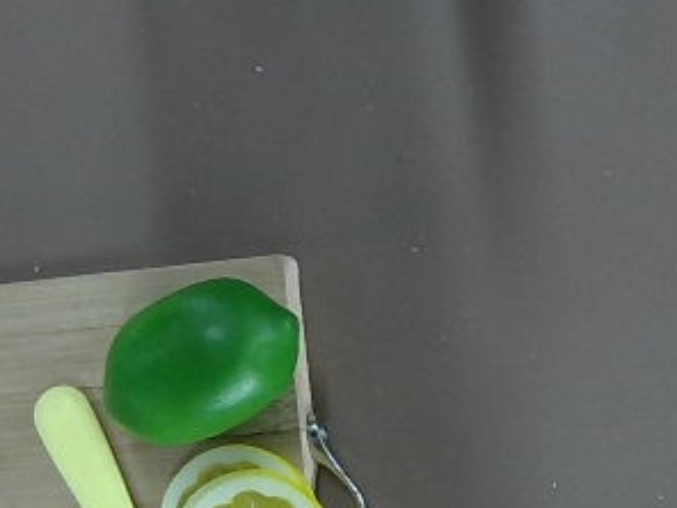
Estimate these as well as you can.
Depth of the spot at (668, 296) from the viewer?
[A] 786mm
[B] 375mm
[B]
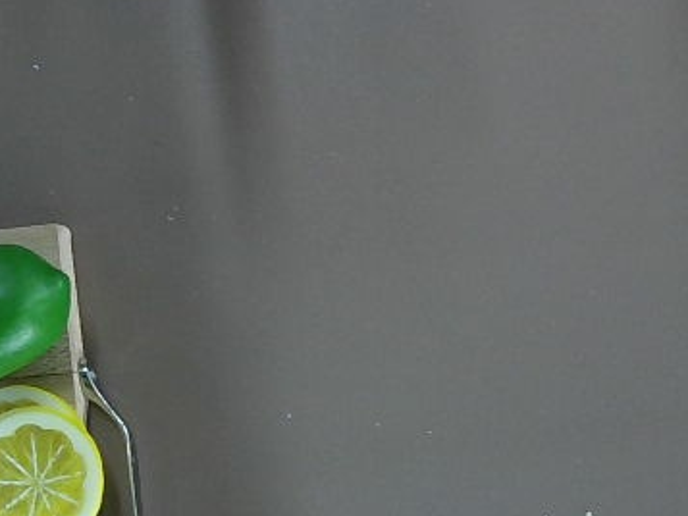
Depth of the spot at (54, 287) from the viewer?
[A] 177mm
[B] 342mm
[B]
